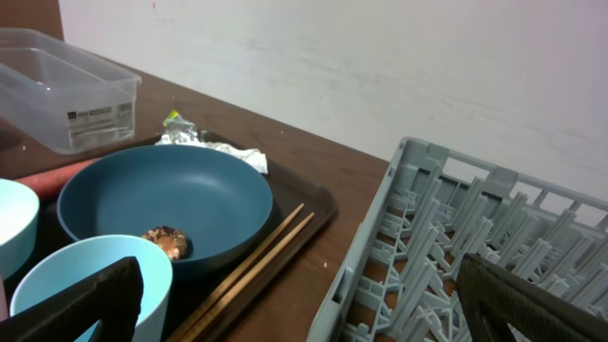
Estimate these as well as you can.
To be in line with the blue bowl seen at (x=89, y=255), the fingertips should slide one hundred thirty-nine millimetres left.
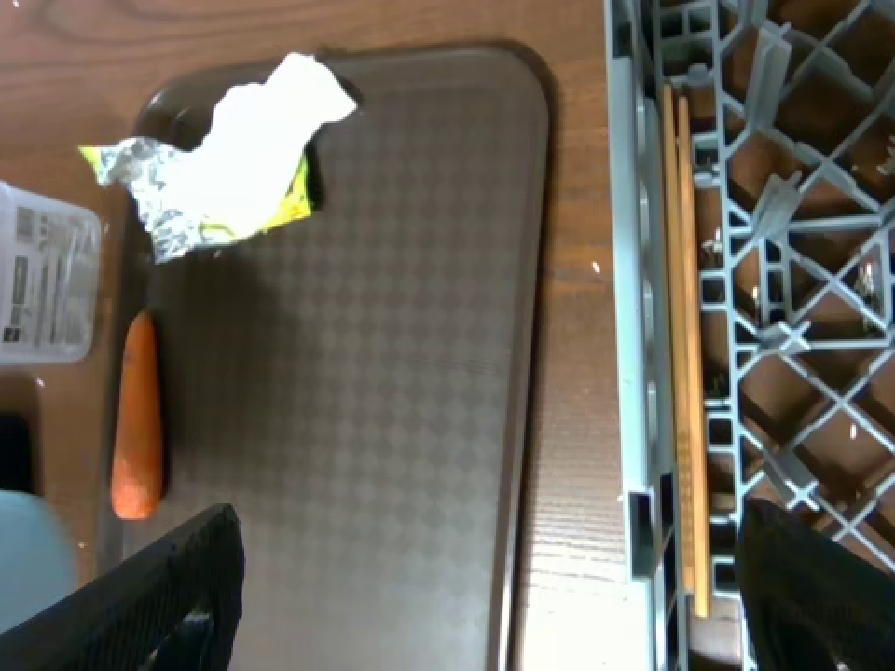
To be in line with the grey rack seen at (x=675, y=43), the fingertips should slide ninety millimetres right.
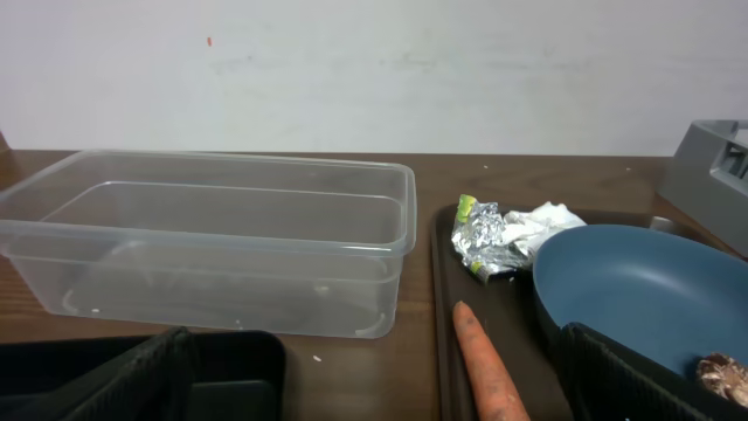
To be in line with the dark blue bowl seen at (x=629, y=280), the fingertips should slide two hundred thirty-seven millimetres right.
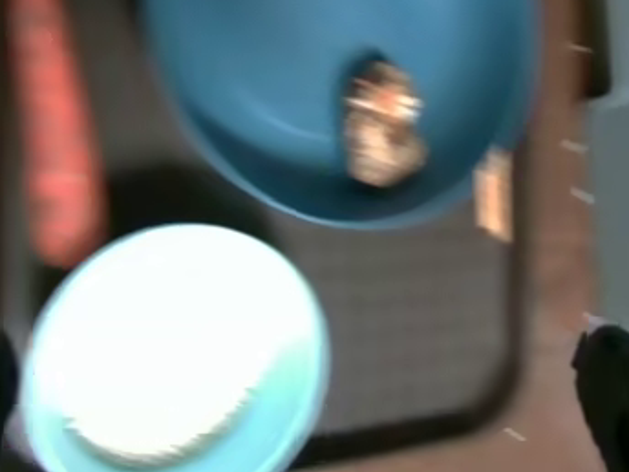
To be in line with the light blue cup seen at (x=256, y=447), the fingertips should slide nineteen millimetres left.
